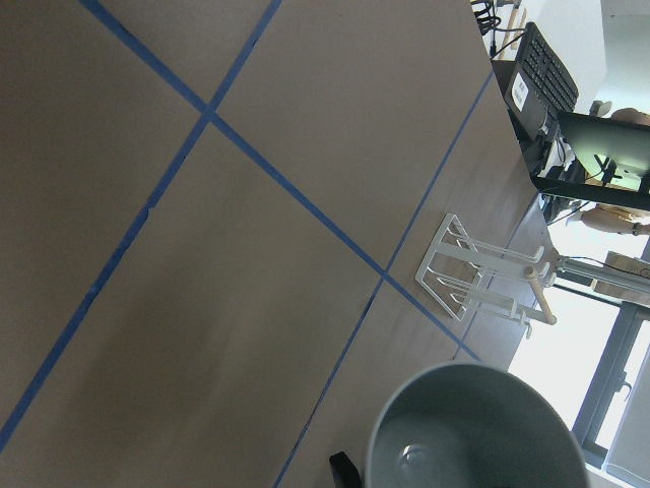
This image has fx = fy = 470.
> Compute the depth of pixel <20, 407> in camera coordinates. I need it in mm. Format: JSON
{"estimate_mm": 386}
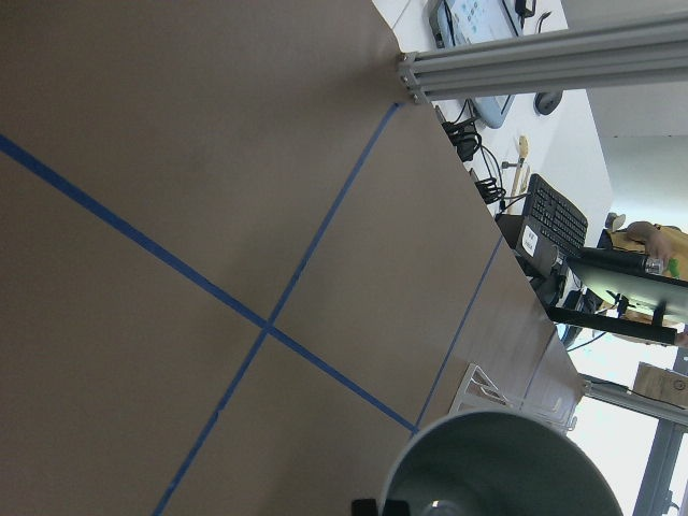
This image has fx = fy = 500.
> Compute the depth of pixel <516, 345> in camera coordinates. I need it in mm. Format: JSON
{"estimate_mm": 1079}
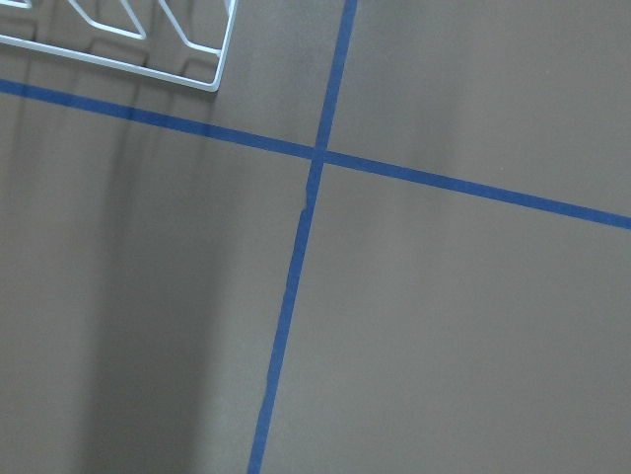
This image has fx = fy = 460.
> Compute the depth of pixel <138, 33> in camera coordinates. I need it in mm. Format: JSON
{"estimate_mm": 350}
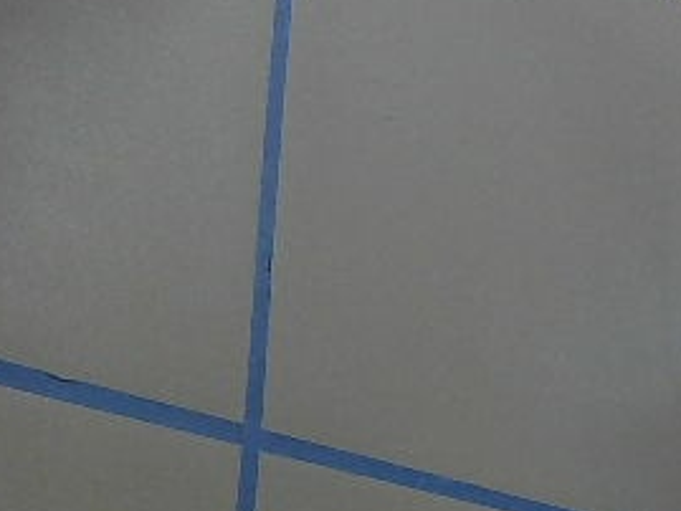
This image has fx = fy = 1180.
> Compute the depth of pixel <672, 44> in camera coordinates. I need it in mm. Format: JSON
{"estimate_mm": 844}
